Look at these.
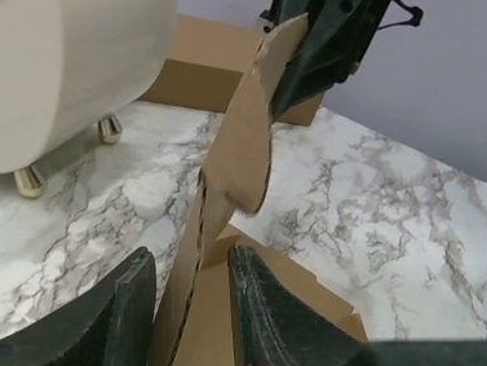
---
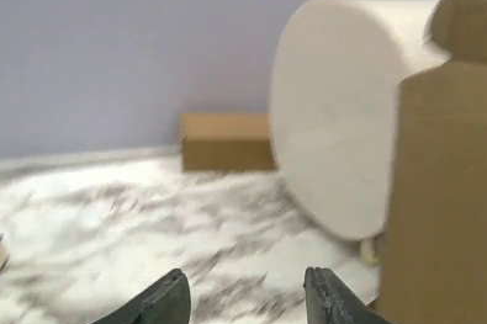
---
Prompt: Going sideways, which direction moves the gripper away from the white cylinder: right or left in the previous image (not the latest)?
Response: right

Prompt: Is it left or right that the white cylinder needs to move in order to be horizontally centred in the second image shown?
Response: left

